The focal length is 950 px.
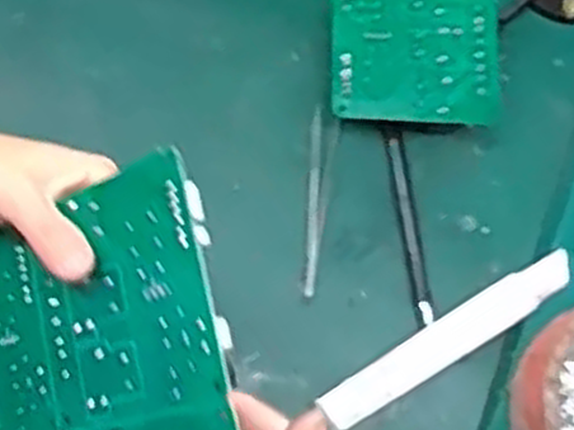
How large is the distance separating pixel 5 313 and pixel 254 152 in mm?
193

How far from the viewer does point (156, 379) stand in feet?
1.156

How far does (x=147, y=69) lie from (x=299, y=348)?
7.41 inches

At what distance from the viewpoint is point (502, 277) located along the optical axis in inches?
21.12

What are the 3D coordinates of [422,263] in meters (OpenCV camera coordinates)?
(0.073, 0.026, 0.536)

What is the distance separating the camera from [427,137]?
1.838 feet

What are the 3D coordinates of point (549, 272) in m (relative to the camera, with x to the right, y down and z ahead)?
(0.141, 0.030, 0.536)

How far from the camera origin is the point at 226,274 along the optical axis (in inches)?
20.47

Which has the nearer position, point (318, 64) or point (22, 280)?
point (22, 280)

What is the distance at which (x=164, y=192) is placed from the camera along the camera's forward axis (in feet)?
1.144

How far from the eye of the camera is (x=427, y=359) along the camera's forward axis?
0.521m

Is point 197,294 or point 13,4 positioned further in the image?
point 13,4

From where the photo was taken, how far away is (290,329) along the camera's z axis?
515mm

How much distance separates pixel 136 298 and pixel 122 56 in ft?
0.802

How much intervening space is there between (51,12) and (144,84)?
0.074 meters

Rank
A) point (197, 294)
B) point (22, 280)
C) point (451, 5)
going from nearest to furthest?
point (197, 294) → point (22, 280) → point (451, 5)

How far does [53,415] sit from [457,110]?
0.281 m

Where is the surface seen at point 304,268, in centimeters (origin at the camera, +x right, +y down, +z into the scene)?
(0.8, 2.9, 52.5)

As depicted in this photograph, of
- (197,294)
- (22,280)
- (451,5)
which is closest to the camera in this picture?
(197,294)

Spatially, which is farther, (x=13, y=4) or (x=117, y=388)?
(x=13, y=4)

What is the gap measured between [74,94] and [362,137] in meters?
0.173

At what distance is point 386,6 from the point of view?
0.551 metres

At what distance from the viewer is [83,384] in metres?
0.374
